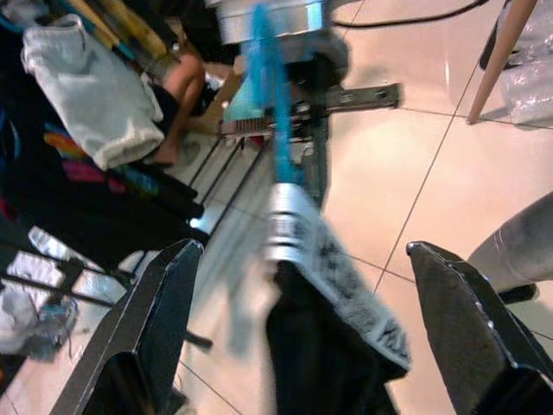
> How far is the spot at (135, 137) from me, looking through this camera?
74.0 cm.
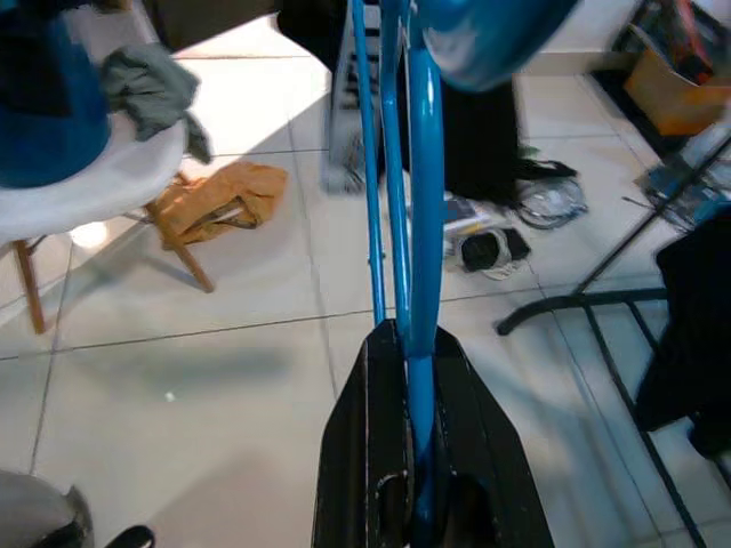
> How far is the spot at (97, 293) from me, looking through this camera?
102.2 cm.
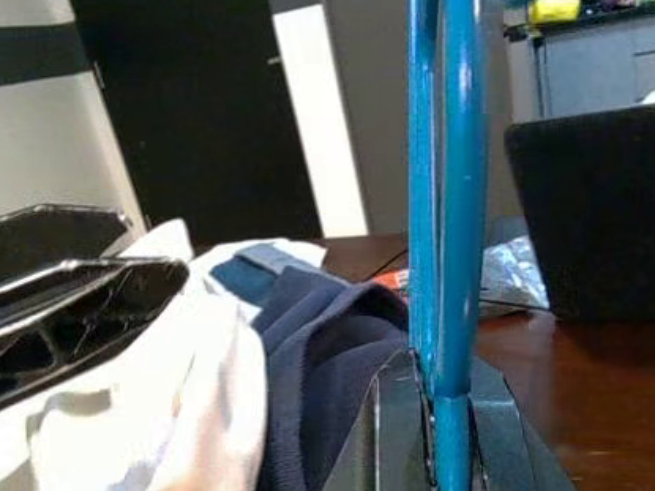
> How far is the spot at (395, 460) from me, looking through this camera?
7.4 cm.
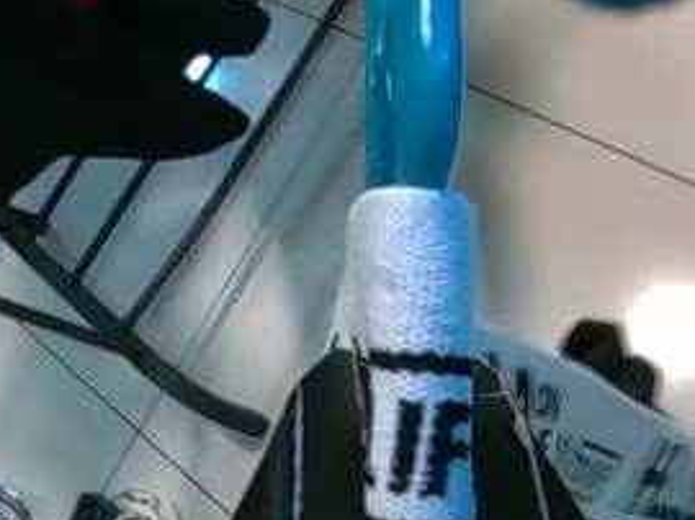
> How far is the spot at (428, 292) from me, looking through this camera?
8.0 cm.
